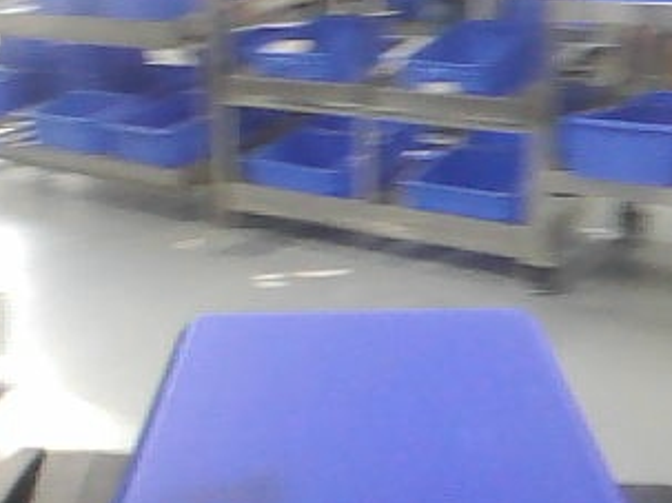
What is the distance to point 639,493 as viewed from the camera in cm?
10.4

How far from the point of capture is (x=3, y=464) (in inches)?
4.46

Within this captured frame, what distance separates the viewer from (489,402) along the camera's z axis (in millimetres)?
102

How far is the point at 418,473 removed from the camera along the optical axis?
0.299 feet

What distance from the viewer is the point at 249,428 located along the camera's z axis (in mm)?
98

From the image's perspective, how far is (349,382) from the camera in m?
0.107

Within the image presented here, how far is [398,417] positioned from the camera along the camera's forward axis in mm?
100

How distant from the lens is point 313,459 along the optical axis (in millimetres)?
93

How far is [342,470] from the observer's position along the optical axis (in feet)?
0.300
